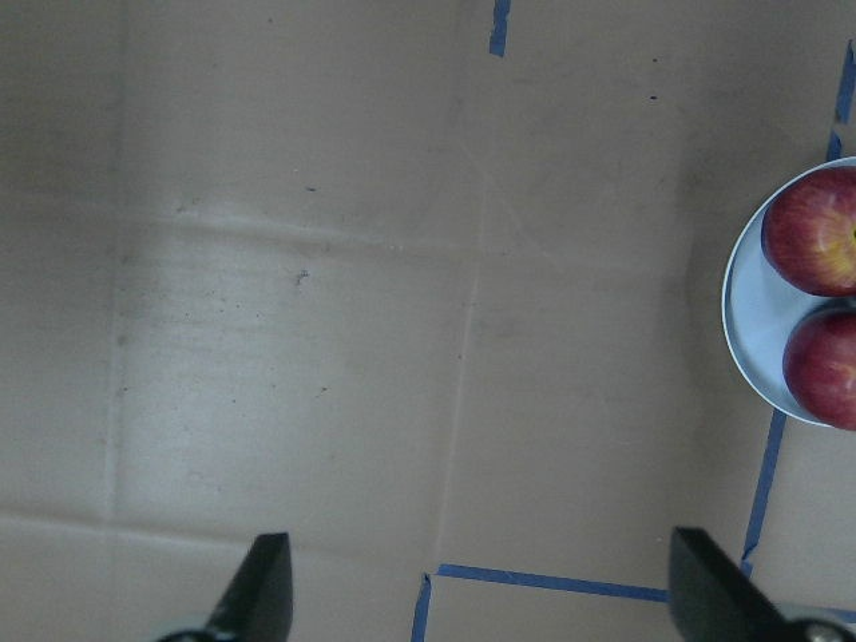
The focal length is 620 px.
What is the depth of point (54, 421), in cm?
45.4
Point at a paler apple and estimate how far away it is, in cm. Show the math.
Location: (809, 221)
Opposite edges: (809, 174), (809, 292)
Size in pixels = 292 - 174 = 118 px
Real size ≈ 7.0 cm
Distance = focal length × real size / size in pixels = 620 × 7.0 / 118 = 36.8 cm
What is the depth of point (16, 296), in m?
0.441
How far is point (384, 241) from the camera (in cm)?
43.0
